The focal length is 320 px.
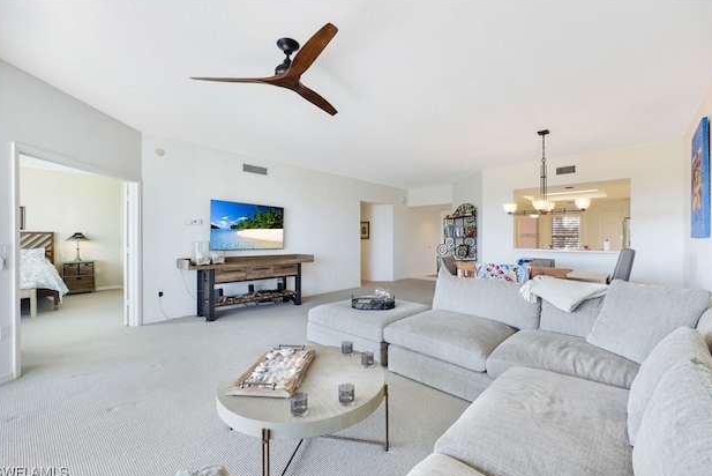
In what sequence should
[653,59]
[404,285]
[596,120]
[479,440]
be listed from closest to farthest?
[479,440] < [653,59] < [596,120] < [404,285]

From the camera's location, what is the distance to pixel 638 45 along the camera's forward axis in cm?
231

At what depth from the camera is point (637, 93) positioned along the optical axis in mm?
3061

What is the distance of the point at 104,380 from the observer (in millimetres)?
2601

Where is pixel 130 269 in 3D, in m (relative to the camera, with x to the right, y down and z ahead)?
(-2.99, 0.42, 4.21)

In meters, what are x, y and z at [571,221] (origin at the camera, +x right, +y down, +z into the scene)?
(6.56, -0.51, 9.56)

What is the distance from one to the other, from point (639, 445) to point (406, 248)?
798 centimetres

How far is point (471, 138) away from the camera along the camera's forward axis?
14.7ft

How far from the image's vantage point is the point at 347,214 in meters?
7.22

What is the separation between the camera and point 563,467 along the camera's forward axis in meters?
1.04

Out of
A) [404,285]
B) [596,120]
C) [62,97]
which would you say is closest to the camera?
[62,97]

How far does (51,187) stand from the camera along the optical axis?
6531mm

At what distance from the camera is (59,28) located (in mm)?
2202

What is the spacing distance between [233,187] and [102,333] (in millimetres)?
2673

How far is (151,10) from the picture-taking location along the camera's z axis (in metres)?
2.01

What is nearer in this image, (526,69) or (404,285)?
(526,69)

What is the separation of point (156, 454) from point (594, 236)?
10.9m

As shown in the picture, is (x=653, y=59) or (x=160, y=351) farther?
(x=160, y=351)

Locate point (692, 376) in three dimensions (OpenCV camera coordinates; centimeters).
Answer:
(105, 43, 97)

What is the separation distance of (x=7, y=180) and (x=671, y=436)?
4.20 m

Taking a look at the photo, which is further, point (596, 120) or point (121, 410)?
point (596, 120)

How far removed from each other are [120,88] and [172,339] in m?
2.67

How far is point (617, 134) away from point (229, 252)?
6.00 metres
